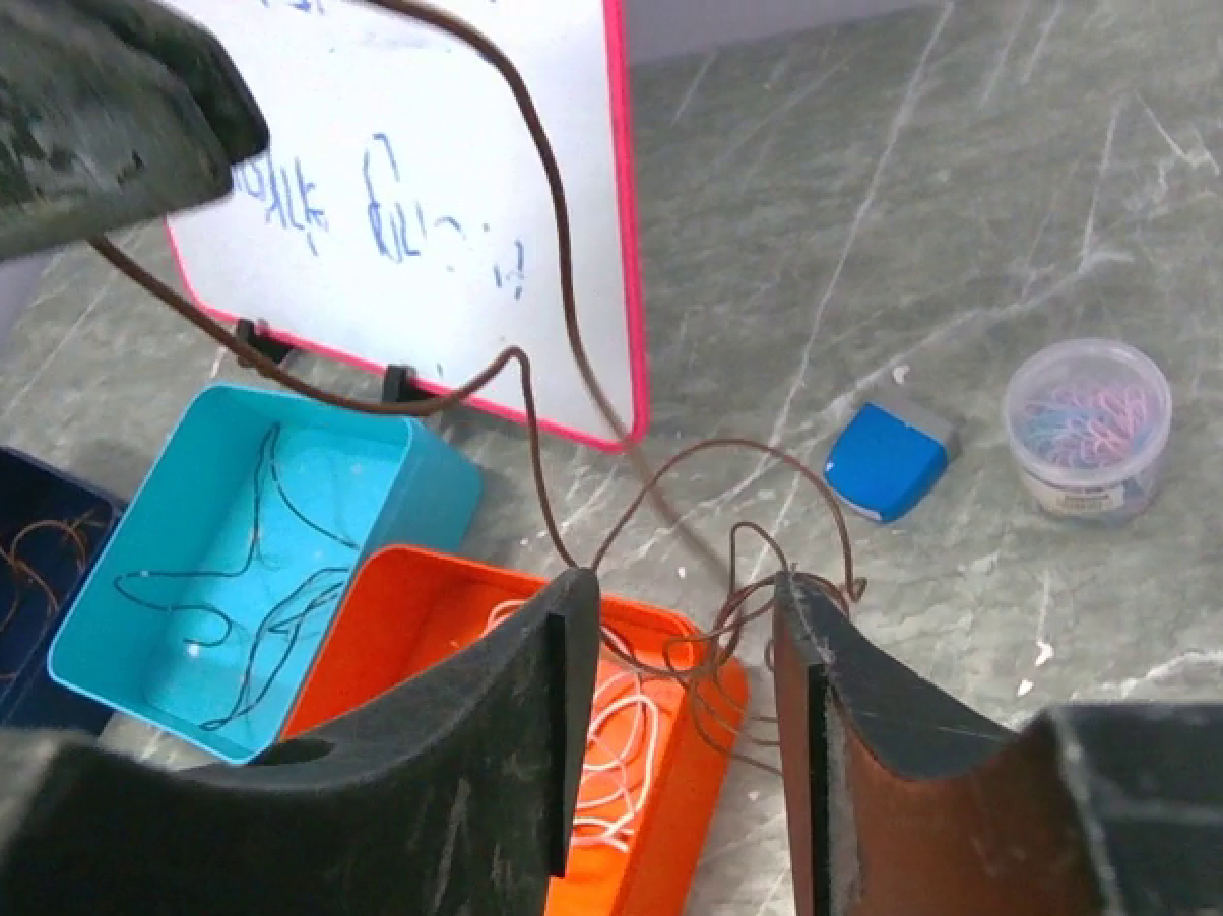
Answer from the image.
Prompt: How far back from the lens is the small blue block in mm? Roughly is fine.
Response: about 384 mm

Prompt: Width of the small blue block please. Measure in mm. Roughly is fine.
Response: about 46 mm

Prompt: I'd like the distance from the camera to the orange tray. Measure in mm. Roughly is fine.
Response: about 448 mm

